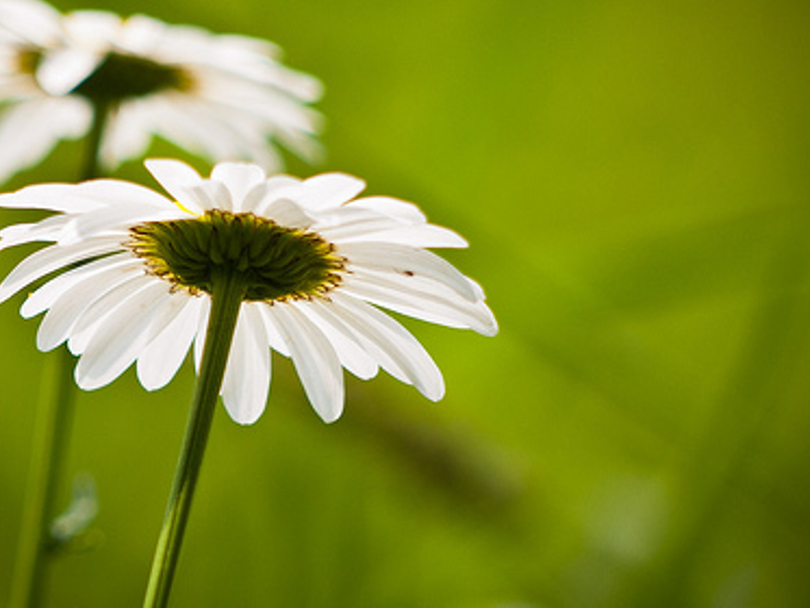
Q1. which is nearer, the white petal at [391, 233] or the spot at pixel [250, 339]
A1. The white petal at [391, 233]

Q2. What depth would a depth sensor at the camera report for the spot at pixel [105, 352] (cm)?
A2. 12.9 centimetres

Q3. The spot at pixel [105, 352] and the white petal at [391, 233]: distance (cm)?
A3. 3.4 centimetres

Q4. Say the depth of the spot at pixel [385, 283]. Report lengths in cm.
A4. 13.4 centimetres

